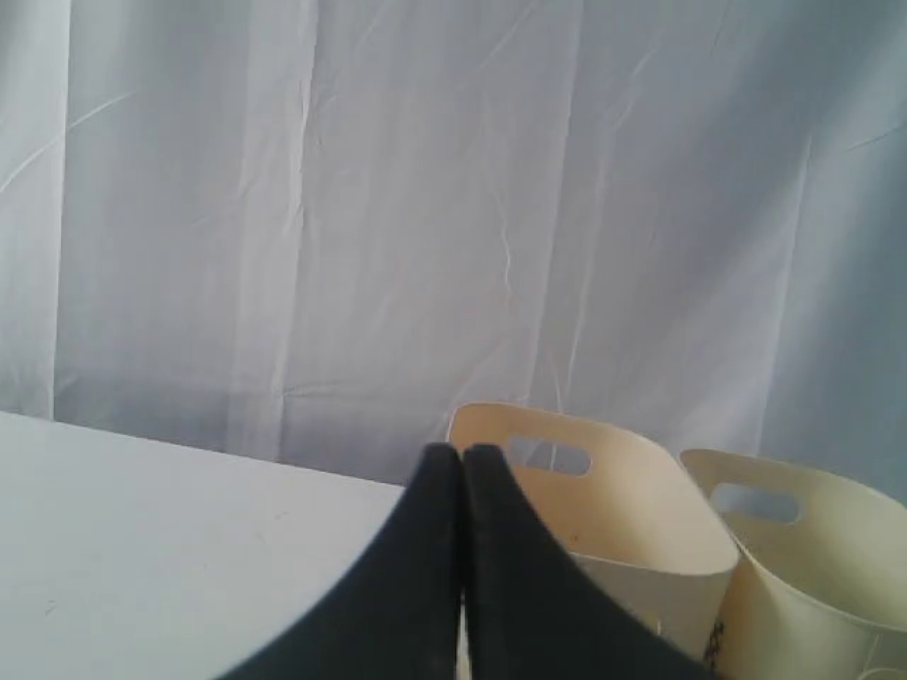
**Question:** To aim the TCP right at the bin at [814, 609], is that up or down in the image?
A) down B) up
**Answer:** A

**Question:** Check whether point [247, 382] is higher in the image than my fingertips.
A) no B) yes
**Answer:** B

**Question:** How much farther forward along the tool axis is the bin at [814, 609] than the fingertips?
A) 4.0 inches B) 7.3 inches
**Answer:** B

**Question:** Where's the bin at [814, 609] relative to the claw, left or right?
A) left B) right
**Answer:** B

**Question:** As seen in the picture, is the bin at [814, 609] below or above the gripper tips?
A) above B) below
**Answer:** B

